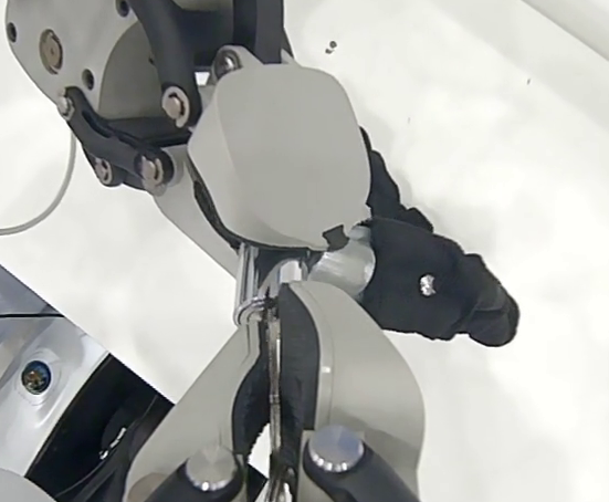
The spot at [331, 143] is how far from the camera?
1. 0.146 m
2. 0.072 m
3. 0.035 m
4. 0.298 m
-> 1
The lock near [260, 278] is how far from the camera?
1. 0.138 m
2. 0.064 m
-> 1
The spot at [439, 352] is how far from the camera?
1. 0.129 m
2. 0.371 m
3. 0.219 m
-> 2
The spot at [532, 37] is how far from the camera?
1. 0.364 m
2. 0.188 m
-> 1
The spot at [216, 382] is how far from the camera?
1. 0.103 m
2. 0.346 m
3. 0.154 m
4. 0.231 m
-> 1
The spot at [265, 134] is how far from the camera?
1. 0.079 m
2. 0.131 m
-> 2
